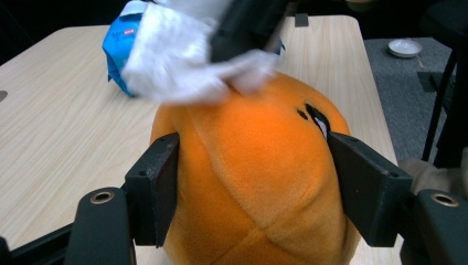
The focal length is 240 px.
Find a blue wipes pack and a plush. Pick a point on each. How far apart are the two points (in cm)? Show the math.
Blue wipes pack: pixel (119, 40), depth ≈ 26.5 cm
Plush: pixel (258, 215), depth ≈ 6.9 cm
Offset in the image plane ≈ 18.5 cm
Depth offset = 26.5 - 6.9 = 19.6 cm
Straight-line distance = sqrt(offset in the image plane^2 + depth offset^2) = sqrt(18.5^2 + 19.6^2) = 27.0 cm
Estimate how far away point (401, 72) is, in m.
1.257
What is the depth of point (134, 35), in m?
0.265
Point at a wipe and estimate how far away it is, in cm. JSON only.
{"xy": [171, 74], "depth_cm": 6.9}
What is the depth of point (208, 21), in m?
0.087
